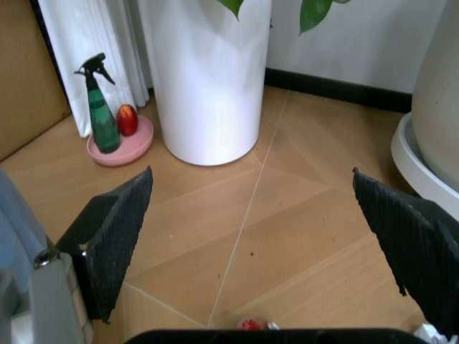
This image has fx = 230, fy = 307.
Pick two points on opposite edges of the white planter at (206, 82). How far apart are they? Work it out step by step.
Physical size ~ 32.5 cm
Opposite edges: (153, 82), (263, 82)
Size in the image = 263 - 153 = 110 px
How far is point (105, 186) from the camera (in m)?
0.676
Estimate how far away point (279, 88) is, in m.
1.042
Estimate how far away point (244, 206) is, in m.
0.624
